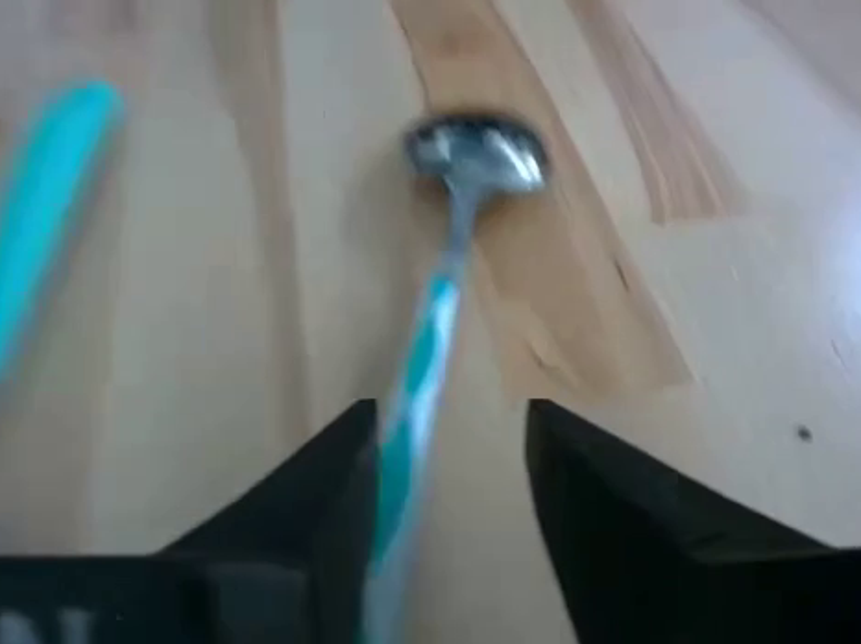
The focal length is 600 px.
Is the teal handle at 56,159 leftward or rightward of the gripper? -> The teal handle at 56,159 is positioned to the gripper's left.
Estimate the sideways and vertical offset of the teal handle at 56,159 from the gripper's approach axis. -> Aligning the claw with the teal handle at 56,159 in the tool frame takes 11.1 centimeters to the left and 4.1 centimeters up.
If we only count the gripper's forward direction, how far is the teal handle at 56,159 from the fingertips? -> Moving straight along its axis, the tool tip reaches the level of the teal handle at 56,159 after 7.9 centimeters.
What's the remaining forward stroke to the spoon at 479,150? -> In the pointing direction, the distance still to close between the jaws and the spoon at 479,150 is 7.5 centimeters.
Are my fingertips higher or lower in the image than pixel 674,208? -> The fingertips are lower in the image.
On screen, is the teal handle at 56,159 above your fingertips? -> Yes.
